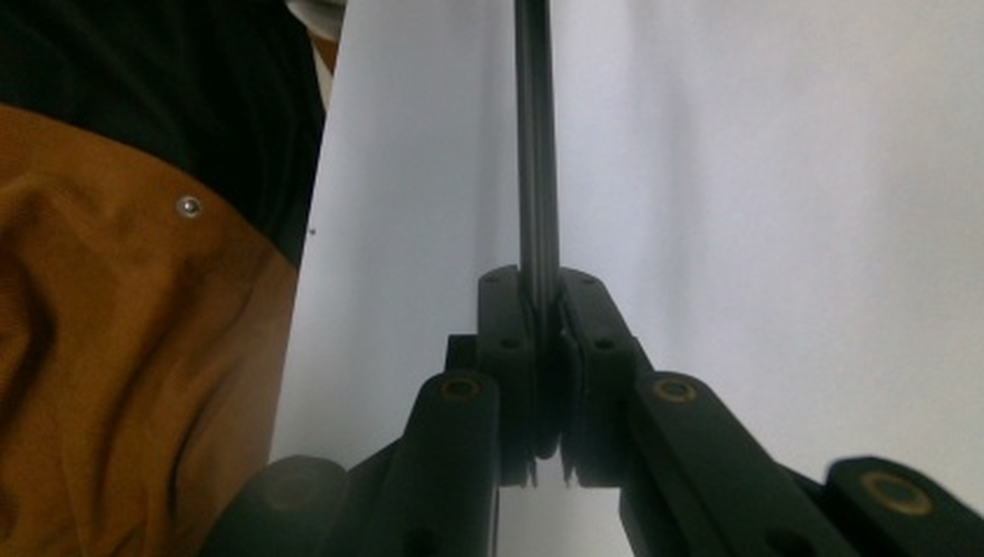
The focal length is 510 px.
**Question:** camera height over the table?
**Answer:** It's 16.4 centimeters up.

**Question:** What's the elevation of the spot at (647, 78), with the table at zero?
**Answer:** Its height is 0.0 centimeters.

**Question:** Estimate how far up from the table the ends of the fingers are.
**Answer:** The tips are 5.2 centimeters up.

